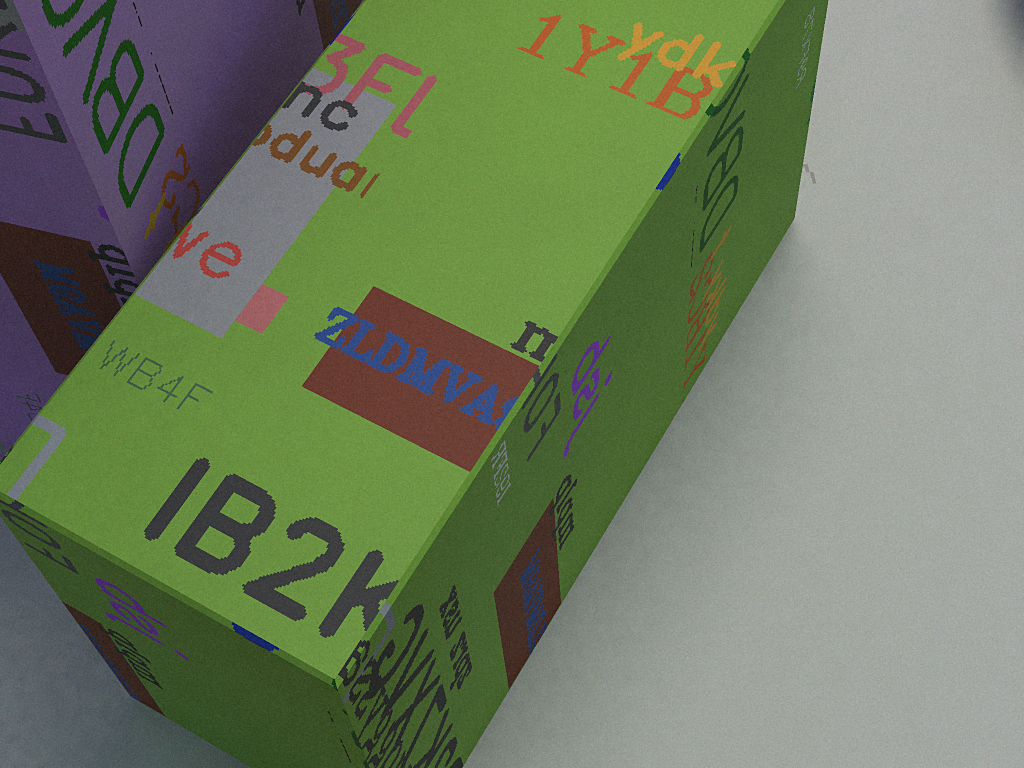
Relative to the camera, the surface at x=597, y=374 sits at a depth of 28.7 centimetres.
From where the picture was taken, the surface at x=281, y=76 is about 31.6 centimetres away.
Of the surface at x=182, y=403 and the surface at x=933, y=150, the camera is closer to the surface at x=182, y=403.
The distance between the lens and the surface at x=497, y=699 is 32.5 centimetres.
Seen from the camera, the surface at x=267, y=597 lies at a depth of 24.3 centimetres.
